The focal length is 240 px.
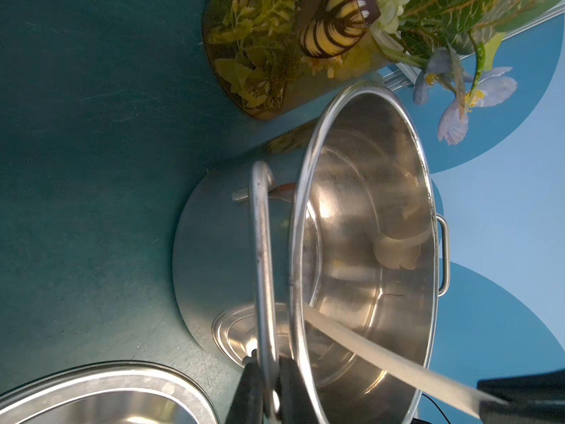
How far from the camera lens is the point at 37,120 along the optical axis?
0.550 feet

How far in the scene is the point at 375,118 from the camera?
21.1 centimetres

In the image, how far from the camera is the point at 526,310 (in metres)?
0.562

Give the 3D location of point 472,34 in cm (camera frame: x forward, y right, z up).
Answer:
(19.7, 15.0, 13.2)

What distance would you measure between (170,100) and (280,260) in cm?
21.2

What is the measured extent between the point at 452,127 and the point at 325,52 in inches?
5.11

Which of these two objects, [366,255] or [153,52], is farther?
[366,255]

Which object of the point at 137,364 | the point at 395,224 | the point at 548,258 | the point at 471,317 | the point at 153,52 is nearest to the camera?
the point at 137,364

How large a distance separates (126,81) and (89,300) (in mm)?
178

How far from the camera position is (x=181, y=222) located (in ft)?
0.725

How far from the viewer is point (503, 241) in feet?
1.919

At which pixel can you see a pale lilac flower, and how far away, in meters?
(467, 98), 0.202 meters

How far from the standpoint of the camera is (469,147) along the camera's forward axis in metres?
0.622

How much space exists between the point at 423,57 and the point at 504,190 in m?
0.533

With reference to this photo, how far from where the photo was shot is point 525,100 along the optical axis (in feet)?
1.807

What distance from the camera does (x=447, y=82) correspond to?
0.710 feet

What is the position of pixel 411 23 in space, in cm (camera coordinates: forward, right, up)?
(22.7, 11.8, 16.1)

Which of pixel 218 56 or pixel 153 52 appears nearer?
pixel 153 52
